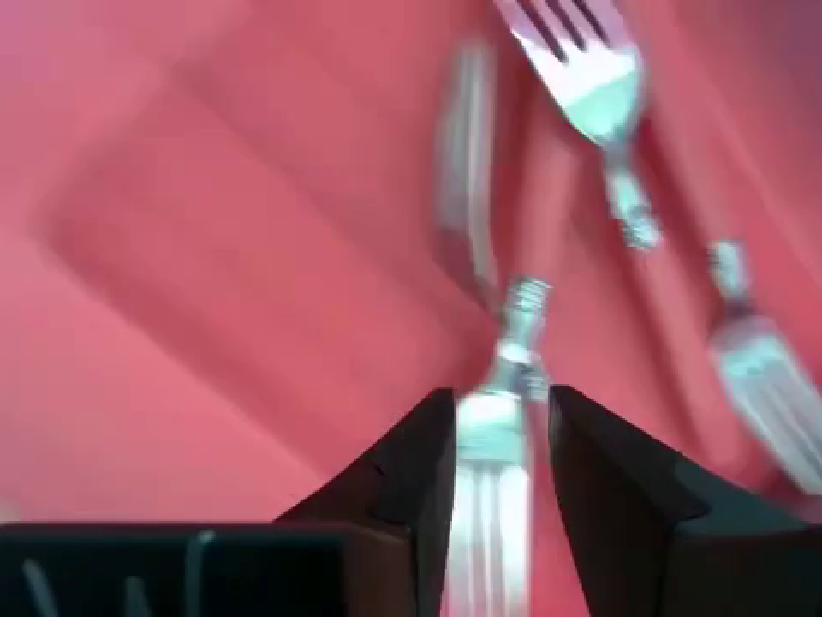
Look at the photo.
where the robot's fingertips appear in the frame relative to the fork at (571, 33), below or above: below
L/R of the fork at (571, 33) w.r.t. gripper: right
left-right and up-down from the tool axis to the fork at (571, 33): 0.02 m to the right and 0.07 m up
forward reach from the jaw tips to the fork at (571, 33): 0.07 m
